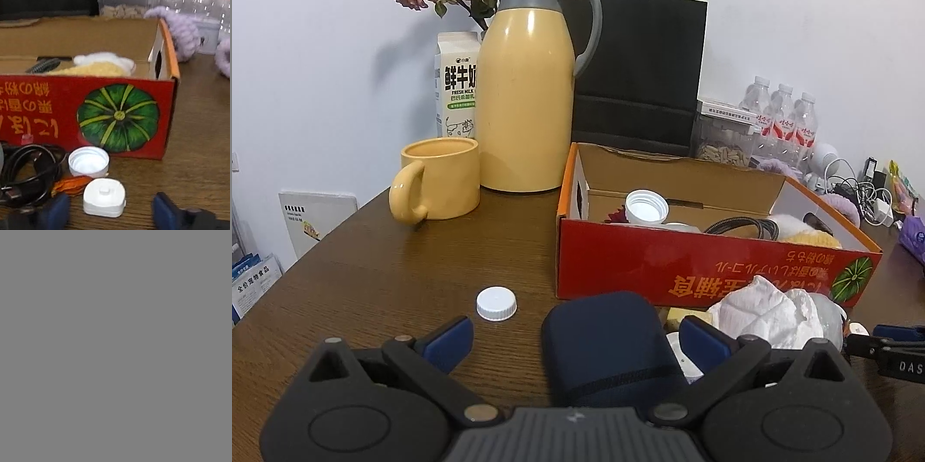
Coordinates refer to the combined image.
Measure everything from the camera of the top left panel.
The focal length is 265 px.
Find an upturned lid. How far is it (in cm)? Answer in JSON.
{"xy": [88, 161], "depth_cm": 19.4}
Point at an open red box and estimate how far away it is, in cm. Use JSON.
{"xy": [25, 113], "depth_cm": 19.3}
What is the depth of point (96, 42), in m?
0.38
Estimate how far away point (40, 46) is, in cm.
39.0
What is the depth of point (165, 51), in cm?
23.6
